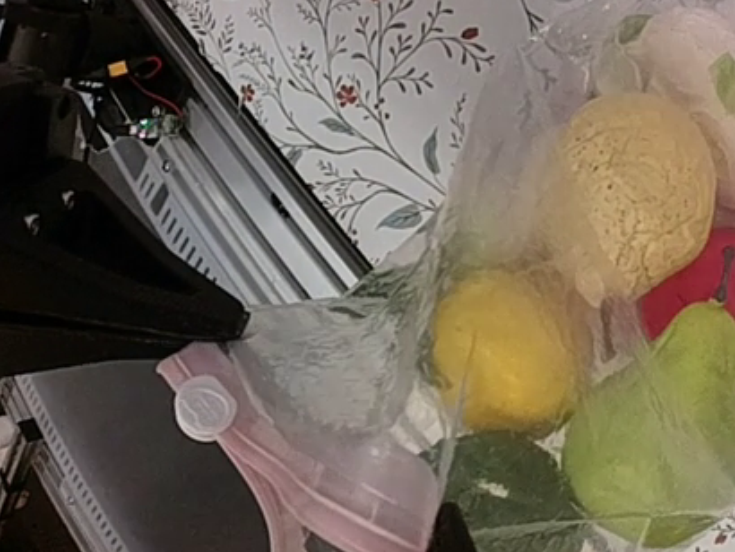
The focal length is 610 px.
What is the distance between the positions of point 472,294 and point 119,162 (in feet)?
1.446

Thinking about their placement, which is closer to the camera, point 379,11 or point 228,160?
point 379,11

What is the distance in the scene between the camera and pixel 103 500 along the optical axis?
0.629 metres

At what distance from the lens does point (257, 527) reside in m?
0.495

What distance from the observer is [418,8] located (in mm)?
367

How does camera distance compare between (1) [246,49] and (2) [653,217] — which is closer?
(2) [653,217]

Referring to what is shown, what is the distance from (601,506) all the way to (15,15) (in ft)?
1.552

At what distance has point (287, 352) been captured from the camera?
174 millimetres

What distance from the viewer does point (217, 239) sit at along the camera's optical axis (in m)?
0.476

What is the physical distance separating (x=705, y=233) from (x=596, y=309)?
0.051 metres

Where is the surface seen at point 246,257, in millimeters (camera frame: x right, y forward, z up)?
(-92, 461, 14)

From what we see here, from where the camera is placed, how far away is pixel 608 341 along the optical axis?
7.98 inches

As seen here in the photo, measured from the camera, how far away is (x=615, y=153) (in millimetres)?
198

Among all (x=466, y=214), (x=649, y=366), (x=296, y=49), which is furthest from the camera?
(x=296, y=49)

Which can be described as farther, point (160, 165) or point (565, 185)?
point (160, 165)

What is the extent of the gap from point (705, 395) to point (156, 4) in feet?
1.727

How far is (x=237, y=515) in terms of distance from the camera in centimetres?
50.5

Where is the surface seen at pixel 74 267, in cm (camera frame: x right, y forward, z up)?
(-7.4, 14.4, 0.1)

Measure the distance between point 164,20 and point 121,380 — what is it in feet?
1.131

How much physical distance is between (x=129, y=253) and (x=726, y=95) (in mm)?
228

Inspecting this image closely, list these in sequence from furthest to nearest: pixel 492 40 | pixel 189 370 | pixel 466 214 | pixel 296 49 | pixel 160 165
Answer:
1. pixel 160 165
2. pixel 296 49
3. pixel 492 40
4. pixel 466 214
5. pixel 189 370

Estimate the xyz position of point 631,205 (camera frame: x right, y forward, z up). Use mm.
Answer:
(90, 193, 23)

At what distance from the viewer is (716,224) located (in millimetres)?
216
